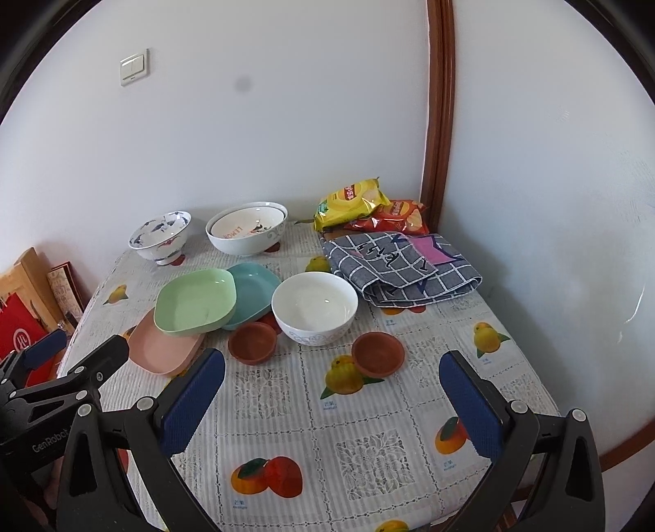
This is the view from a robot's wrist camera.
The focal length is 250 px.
Estimate the extra distance from the camera to the spot at pixel (x=364, y=149) compared with the spot at pixel (x=236, y=90).
[a] 54.9 cm
[b] 16.9 cm
[c] 30.5 cm
[d] 9.4 cm

b

What's the camera's distance to the spot at pixel (x=484, y=217)?
[a] 53.9 cm
[b] 88.2 cm
[c] 144.5 cm
[d] 32.9 cm

a

How far is the spot at pixel (x=357, y=324) from the spot at pixel (x=200, y=295)?
[a] 14.3 cm
[b] 7.5 cm
[c] 27.3 cm

c

For my depth test, please say which of the spot at pixel (x=434, y=405) and the spot at pixel (x=200, y=295) is the farther object.
[a] the spot at pixel (x=434, y=405)
[b] the spot at pixel (x=200, y=295)

b

Tell me the distance from the camera to the spot at pixel (x=357, y=324).
[a] 12.3 cm
[b] 71.6 cm
[c] 22.2 cm
[d] 39.8 cm

d

How far does the spot at pixel (x=400, y=100) lie from the point of view of this shot?
[a] 254.1 cm
[b] 54.7 cm
[c] 25.4 cm
[d] 117.9 cm

b

